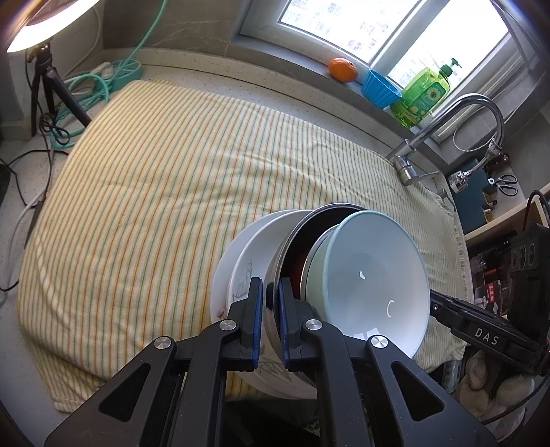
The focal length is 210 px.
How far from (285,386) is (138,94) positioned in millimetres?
442

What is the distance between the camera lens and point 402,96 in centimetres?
44.9

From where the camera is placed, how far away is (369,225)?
13.5 cm

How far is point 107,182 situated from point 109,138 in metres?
0.073

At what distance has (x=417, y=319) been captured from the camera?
122mm

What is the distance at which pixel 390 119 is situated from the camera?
47.9cm

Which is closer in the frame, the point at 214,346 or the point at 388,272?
the point at 214,346

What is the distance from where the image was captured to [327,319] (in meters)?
0.091

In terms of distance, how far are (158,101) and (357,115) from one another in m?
0.465

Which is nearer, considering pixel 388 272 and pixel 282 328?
pixel 282 328

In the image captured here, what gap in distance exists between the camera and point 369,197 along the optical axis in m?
0.338

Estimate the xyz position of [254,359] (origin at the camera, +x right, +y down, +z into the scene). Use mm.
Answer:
(-7, 48, 63)

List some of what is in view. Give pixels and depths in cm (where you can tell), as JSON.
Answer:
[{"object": "steel bowl", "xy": [295, 240], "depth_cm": 12.9}, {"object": "pale blue bowl", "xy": [371, 275], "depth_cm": 13.9}, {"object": "counter", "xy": [19, 240]}, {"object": "green soap bottle", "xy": [423, 91], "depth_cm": 38.2}, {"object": "striped cloth", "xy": [170, 164], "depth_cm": 22.6}, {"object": "tap", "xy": [434, 124], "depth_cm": 31.1}]

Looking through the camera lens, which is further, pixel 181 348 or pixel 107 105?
pixel 107 105

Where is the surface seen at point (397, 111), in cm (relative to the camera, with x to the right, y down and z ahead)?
(35.7, -32.8, 48.1)

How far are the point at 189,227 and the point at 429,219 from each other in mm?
504

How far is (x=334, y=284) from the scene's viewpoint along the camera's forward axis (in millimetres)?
126

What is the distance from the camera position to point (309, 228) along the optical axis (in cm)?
13.5
